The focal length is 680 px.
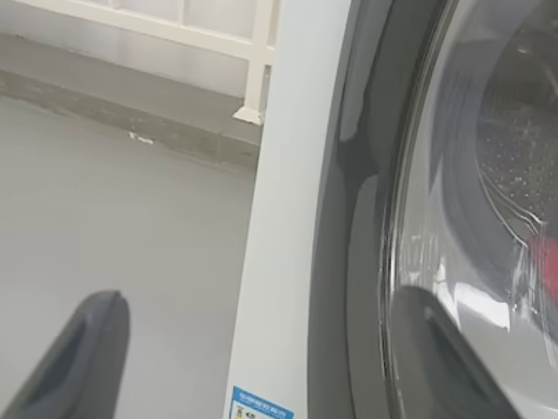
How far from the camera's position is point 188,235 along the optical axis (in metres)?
1.131

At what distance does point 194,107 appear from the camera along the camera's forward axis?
1379 millimetres

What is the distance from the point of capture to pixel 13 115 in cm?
148.0

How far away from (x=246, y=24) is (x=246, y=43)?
0.123 feet

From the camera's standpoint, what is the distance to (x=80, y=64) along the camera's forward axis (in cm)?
148.1

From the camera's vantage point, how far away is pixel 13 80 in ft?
4.762

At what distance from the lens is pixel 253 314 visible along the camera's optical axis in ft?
1.992

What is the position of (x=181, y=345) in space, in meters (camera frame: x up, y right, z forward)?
(-0.184, -0.130, 0.899)

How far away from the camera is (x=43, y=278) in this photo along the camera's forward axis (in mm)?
991

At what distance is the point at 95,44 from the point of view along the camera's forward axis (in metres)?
1.460

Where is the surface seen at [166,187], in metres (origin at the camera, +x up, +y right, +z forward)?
(0.039, -0.213, 1.271)

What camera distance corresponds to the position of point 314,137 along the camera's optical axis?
1.674 ft

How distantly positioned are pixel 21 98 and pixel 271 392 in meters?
1.081

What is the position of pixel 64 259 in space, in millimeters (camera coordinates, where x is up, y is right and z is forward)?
(-80, -333, 1033)
